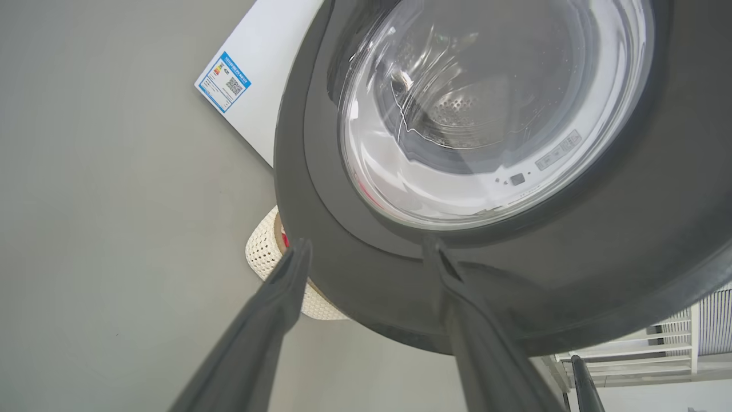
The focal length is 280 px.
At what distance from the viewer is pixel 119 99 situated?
0.463 meters

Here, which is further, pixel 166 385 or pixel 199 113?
pixel 199 113

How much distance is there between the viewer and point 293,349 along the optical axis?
1.916 ft

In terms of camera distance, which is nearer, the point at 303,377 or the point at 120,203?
the point at 120,203

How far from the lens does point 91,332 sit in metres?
0.351

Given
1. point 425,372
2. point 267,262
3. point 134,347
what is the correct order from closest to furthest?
point 134,347
point 267,262
point 425,372

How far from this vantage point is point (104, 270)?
0.383 metres

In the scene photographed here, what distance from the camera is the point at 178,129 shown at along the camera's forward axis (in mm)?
533

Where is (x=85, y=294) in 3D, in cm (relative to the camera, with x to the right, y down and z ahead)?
(-39.1, 10.0, 35.9)

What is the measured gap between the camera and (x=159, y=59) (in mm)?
539

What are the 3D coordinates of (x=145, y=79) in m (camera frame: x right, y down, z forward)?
(-0.430, -0.270, 0.507)

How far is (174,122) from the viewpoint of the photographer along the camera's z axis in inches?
20.89

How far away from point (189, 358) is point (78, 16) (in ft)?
2.038

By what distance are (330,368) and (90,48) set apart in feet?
2.567

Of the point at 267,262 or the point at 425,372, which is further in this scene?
the point at 425,372

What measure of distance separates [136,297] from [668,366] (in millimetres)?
3443

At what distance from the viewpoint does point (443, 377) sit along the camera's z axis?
1.035m

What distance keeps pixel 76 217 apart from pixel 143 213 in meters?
0.084

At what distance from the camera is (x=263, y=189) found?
65.0cm

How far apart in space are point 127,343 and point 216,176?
32.8 cm

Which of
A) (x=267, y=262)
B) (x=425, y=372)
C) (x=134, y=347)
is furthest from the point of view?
(x=425, y=372)

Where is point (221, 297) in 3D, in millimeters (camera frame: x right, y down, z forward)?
(-272, 141, 503)

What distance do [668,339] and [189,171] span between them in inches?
130.44
